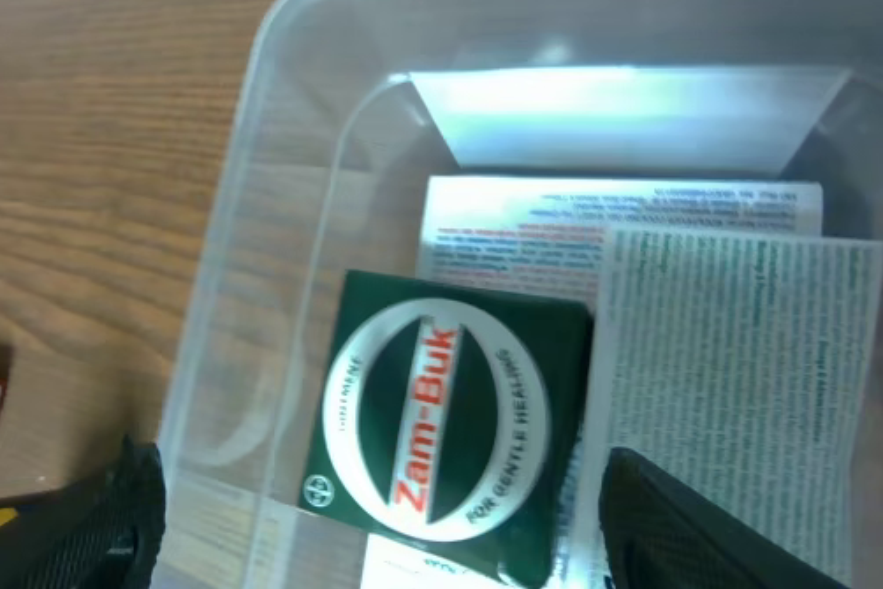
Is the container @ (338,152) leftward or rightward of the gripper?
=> left
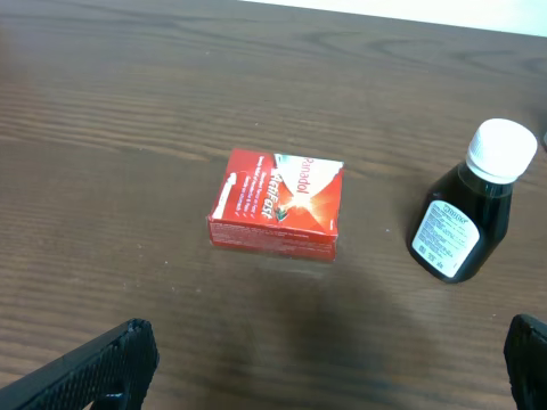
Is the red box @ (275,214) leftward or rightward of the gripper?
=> left
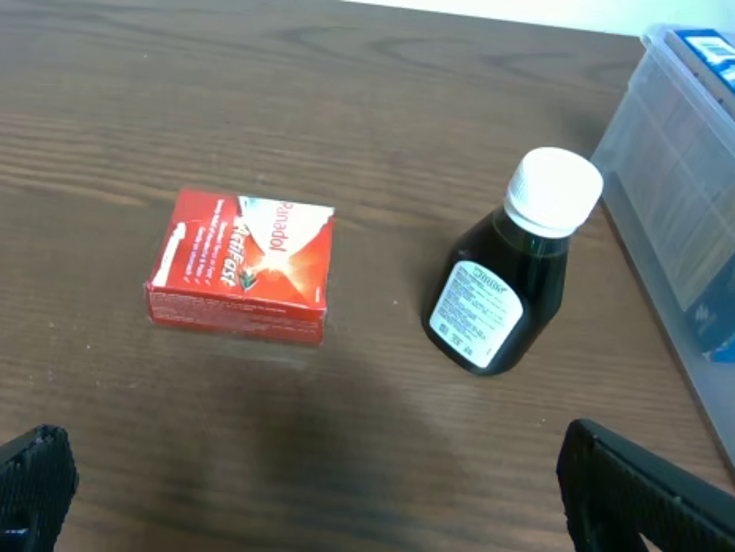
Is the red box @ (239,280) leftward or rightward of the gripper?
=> left
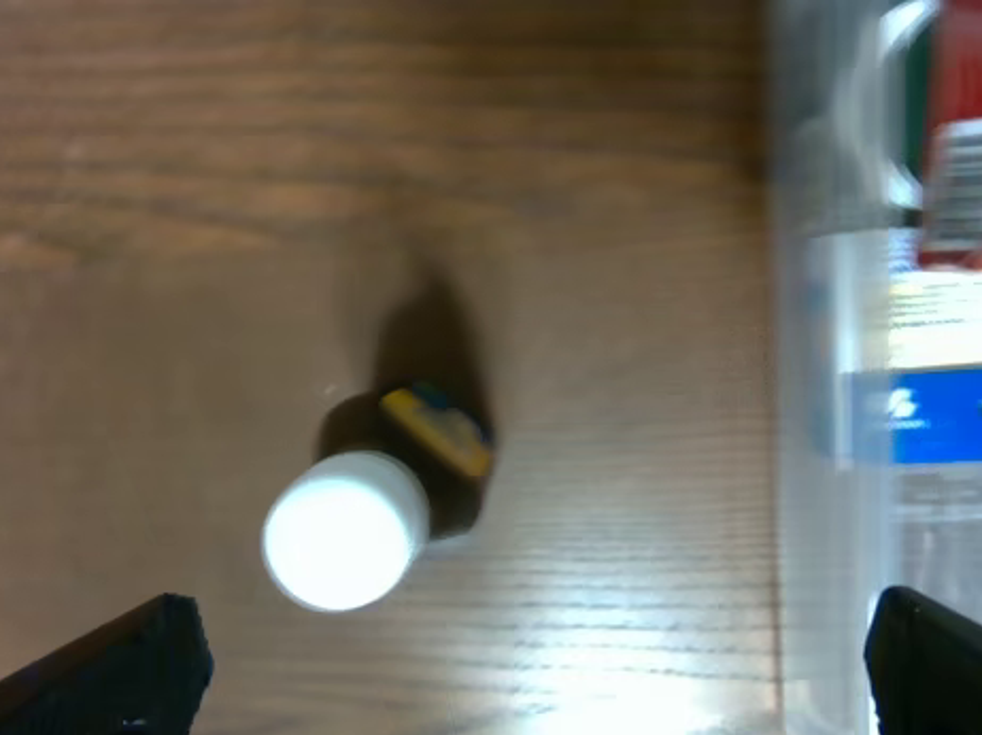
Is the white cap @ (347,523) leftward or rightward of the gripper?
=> left
